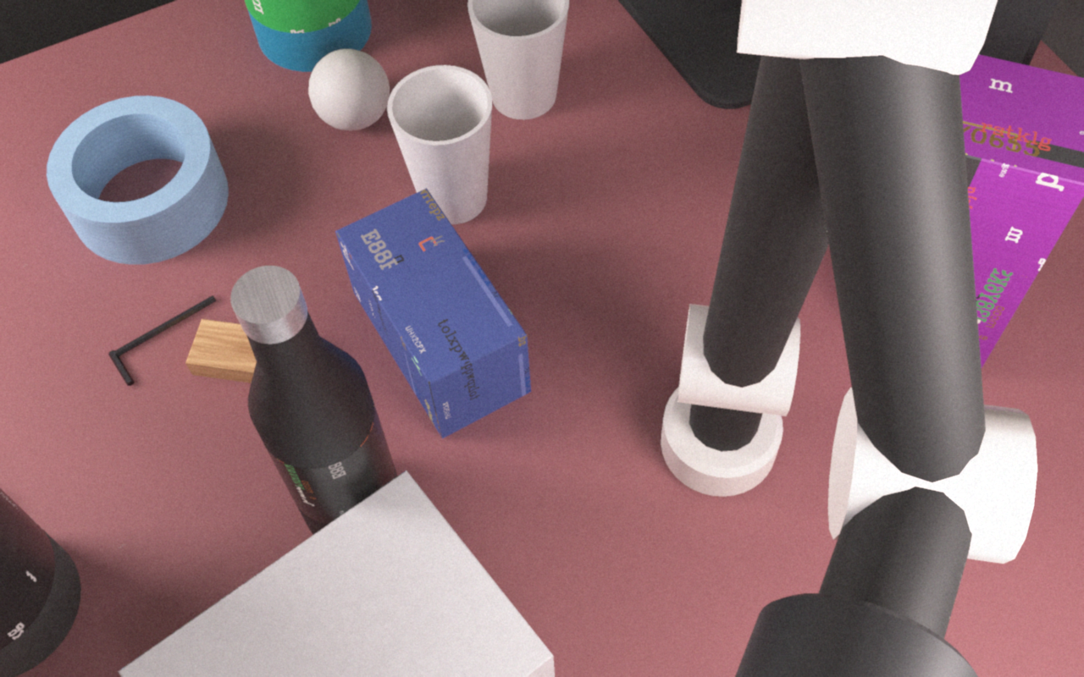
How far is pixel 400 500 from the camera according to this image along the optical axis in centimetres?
63.1

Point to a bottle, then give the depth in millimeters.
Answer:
[309, 401], 561 millimeters

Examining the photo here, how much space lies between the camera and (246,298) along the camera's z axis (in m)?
0.51

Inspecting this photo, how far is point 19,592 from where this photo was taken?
618 millimetres

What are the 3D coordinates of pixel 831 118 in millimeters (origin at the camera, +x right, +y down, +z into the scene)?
(77, -59, 316)

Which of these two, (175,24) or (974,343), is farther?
(175,24)

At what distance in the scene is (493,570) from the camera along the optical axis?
0.69 meters

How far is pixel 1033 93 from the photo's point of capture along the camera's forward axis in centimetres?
60.6

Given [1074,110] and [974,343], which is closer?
[974,343]

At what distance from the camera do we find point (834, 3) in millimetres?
285

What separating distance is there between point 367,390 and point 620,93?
0.38 meters

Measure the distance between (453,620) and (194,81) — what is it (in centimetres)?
49.5

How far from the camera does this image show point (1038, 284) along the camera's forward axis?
2.551ft

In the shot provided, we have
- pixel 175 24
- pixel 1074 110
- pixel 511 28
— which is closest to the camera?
pixel 1074 110

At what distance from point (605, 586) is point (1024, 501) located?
0.34 metres

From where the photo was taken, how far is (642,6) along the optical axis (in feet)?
2.96

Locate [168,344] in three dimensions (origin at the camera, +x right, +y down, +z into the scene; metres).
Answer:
(-0.244, 0.004, 0.773)

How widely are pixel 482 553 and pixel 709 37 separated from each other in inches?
16.90
